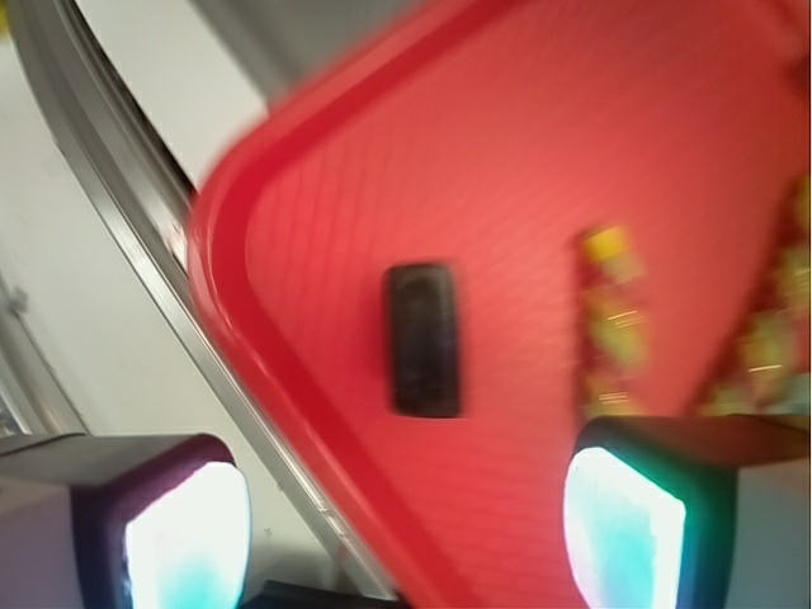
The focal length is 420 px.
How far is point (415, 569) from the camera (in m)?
0.178
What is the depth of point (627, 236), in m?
0.193
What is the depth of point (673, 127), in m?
0.193
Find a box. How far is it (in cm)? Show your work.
Location: (424, 338)
Edges: (418, 263), (429, 418)
Size in the image = √((429 − 418)² + (418 − 263)²) = 155 px
True size ≈ 6.2 cm
Depth = focal length × true size ÷ size in the image = 420 × 6.2 ÷ 155 = 16.8 cm
